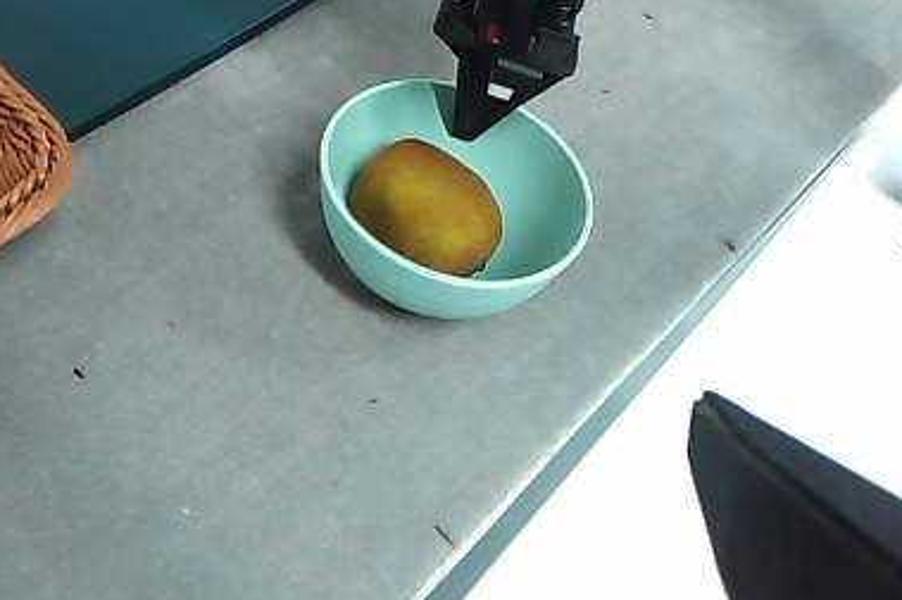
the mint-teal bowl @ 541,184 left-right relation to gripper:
right
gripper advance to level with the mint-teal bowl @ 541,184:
13.8 inches
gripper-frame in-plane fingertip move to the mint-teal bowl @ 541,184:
right 3.9 inches, down 4.2 inches
